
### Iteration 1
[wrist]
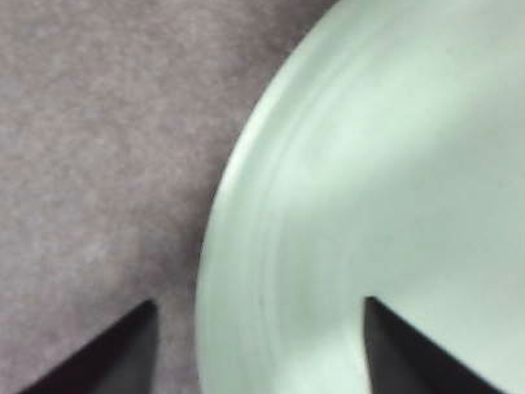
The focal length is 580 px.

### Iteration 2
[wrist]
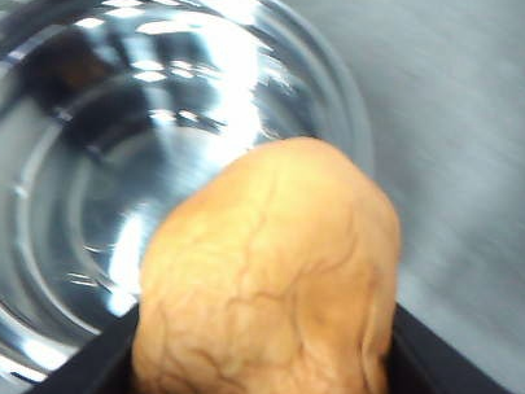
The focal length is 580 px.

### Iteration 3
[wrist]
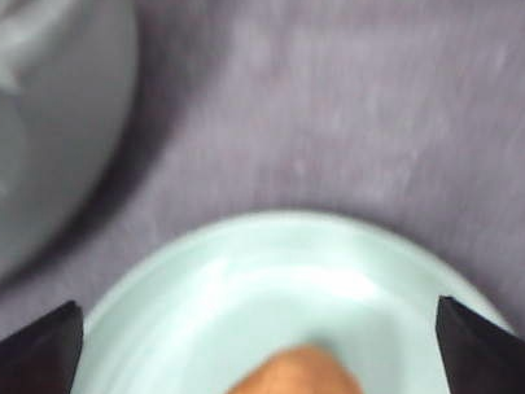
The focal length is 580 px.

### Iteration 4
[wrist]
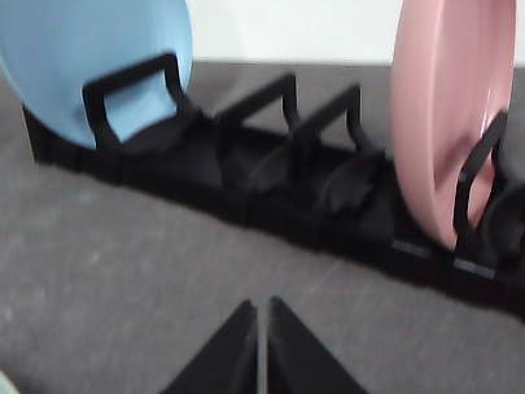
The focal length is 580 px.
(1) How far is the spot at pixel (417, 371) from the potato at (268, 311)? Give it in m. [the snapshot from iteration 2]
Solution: 0.027
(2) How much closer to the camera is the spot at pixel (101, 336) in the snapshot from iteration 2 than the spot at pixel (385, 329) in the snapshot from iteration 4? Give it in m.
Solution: 0.209
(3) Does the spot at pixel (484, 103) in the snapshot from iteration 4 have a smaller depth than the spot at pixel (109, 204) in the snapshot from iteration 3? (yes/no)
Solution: No
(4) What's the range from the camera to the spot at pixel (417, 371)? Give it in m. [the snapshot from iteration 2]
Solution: 0.095
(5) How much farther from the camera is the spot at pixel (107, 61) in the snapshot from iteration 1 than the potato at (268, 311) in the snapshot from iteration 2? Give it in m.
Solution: 0.054
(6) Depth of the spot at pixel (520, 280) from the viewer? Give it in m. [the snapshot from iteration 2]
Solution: 0.425
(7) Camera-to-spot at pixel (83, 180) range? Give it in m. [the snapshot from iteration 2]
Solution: 0.404
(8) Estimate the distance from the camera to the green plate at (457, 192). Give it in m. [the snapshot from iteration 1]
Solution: 0.163
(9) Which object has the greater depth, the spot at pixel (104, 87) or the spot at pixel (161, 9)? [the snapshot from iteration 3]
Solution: spot at pixel (161, 9)
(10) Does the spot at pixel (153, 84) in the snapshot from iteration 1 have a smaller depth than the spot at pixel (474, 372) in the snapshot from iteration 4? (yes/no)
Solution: Yes
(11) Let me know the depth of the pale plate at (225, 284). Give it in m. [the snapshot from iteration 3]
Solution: 0.263
